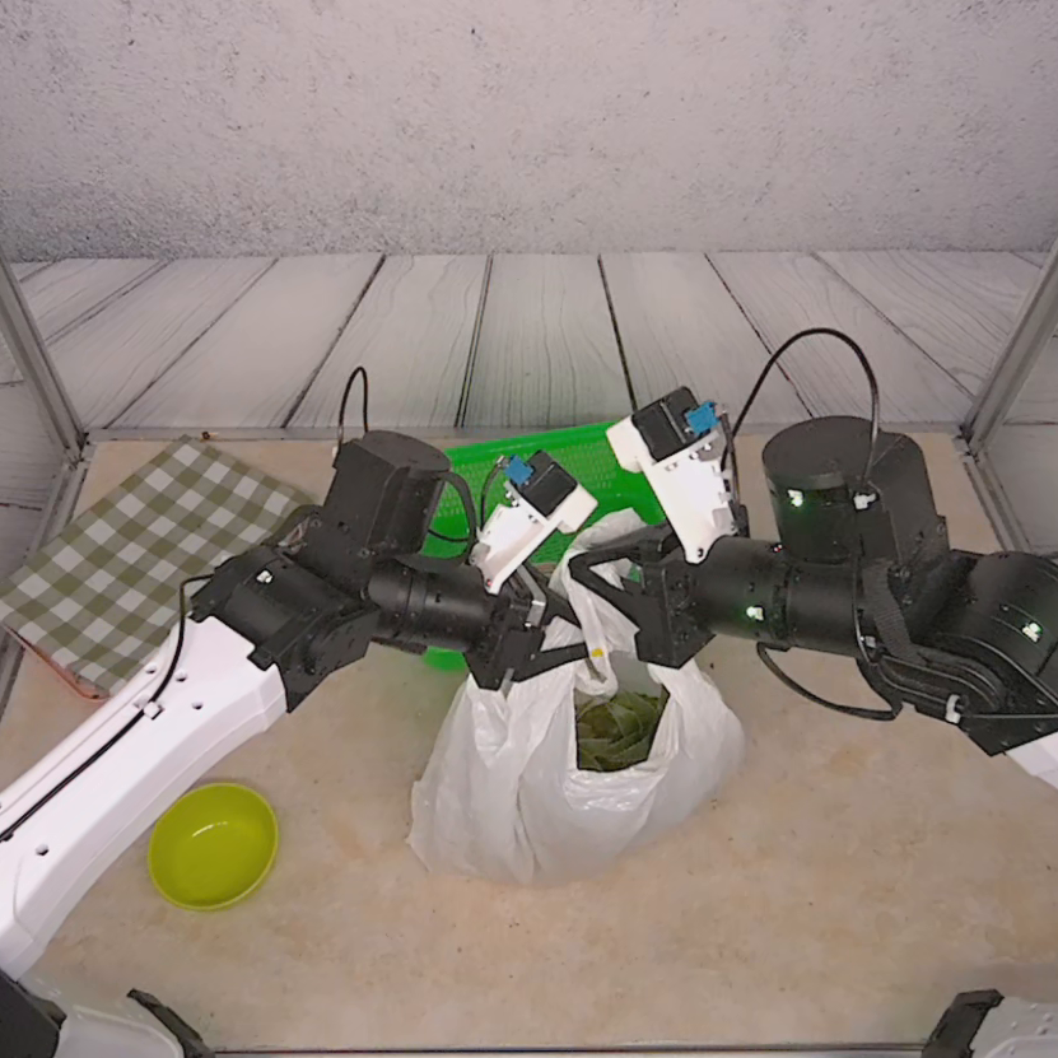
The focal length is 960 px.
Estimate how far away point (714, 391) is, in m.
1.224
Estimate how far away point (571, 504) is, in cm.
61.5
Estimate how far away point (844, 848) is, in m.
0.889
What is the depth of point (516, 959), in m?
0.830
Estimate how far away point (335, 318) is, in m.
1.144
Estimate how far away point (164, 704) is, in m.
0.481
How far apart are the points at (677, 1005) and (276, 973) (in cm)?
34.2
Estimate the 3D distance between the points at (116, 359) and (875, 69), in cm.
90.2
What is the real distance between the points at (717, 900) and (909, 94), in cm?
78.9
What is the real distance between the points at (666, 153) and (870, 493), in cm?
66.2
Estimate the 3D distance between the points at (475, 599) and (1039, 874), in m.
0.639
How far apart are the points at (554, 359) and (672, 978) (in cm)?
69.6
